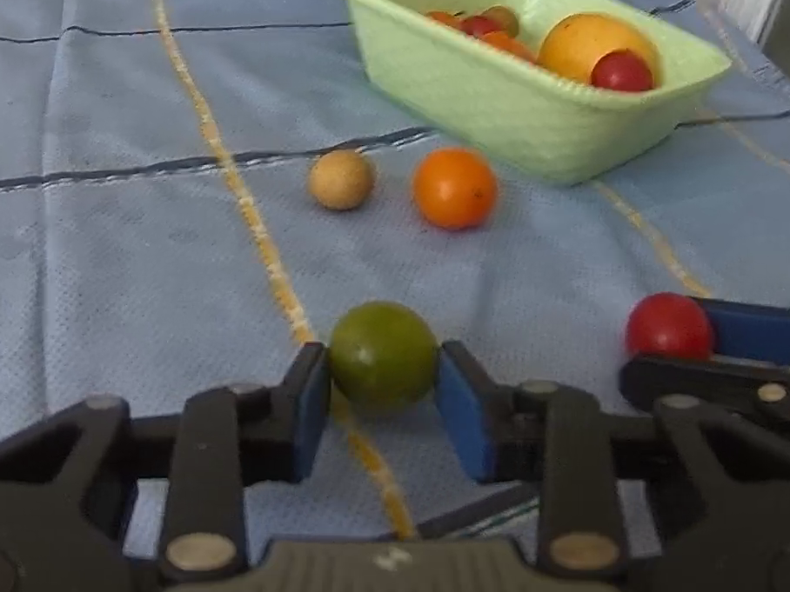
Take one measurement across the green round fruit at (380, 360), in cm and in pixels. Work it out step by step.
True size ≈ 2.6 cm
Edge pixels: (373, 410), (390, 302)
Size in pixels = √((390 − 373)² + (410 − 302)²) = 109 px
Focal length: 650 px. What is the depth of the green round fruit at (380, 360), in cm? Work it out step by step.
Depth = focal length × true size / size in pixels = 650 × 2.6 / 109 = 15.5 cm
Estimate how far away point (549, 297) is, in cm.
21.4
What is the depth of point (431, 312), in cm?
19.9
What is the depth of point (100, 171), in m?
0.229
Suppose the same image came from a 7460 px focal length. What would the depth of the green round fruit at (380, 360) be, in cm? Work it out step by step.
Depth = focal length × true size / size in pixels = 7460 × 2.6 / 109 = 177.9 cm
